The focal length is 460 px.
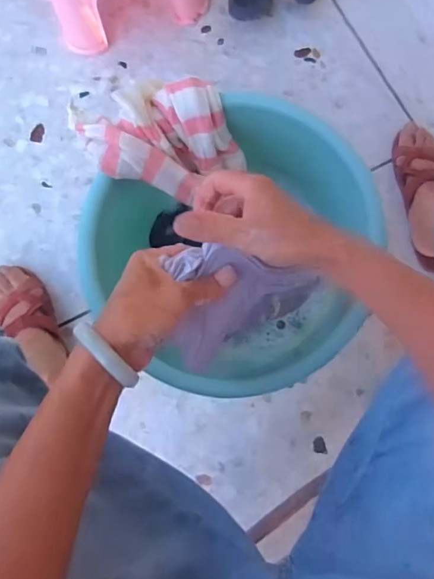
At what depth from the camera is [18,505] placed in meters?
0.305

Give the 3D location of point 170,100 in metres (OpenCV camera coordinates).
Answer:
(-0.048, -0.202, 0.483)

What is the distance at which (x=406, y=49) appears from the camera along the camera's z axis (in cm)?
80.1

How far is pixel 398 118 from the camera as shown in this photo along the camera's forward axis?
0.784m

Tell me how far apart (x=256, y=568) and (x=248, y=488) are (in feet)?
1.240

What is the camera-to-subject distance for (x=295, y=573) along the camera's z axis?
383mm

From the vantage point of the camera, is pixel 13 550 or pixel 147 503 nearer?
pixel 13 550

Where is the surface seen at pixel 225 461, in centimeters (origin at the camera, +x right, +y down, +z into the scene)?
(1.7, 26.6, 76.8)

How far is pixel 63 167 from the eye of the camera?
0.833m

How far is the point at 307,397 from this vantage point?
0.763 m

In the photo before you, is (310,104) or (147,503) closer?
(147,503)

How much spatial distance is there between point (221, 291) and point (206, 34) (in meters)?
0.652

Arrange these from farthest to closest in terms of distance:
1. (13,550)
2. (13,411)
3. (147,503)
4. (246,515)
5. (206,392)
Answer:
(246,515)
(206,392)
(147,503)
(13,411)
(13,550)

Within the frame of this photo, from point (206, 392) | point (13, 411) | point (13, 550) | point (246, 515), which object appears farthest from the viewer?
point (246, 515)

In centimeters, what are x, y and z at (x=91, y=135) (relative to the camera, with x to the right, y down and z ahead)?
(-13.2, -16.6, 49.8)

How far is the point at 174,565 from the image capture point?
398mm

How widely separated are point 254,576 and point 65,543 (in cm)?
14.9

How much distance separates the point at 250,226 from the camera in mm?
355

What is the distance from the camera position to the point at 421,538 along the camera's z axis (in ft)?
1.187

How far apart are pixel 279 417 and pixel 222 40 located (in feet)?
2.212

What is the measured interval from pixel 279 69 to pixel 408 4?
0.932 feet

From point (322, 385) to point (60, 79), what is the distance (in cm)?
70.4
